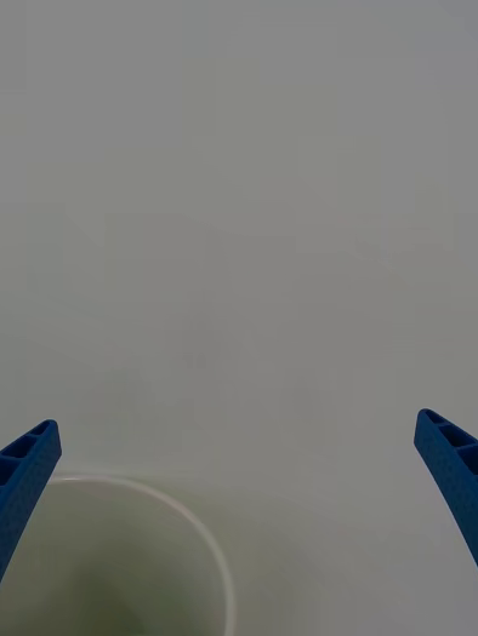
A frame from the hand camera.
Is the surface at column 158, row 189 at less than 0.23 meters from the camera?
No

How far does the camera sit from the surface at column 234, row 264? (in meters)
Approximately 0.310 meters

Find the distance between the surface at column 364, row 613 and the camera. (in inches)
Approximately 16.4 inches

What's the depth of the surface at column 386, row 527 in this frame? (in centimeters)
Approximately 38.2 centimeters

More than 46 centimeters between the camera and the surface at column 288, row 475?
No

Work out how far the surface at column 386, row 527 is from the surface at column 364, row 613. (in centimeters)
Approximately 9.4 centimeters

